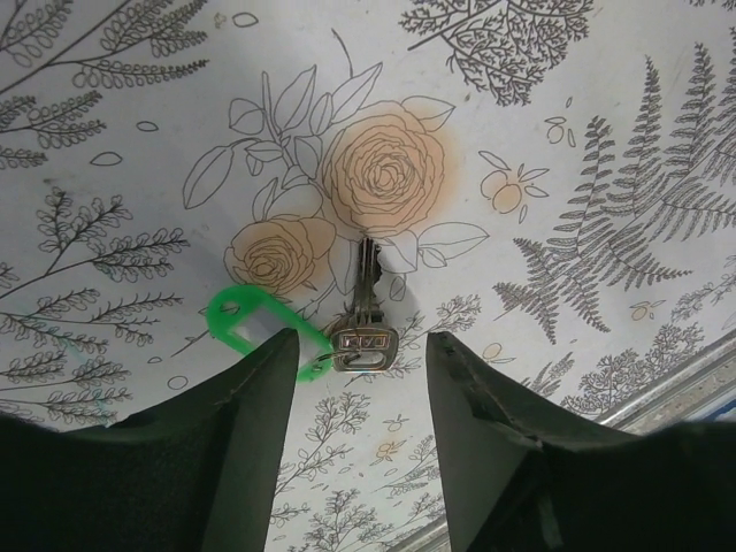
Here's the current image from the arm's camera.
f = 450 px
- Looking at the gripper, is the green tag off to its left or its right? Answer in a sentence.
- To reach the green tag, the hand has to go left.
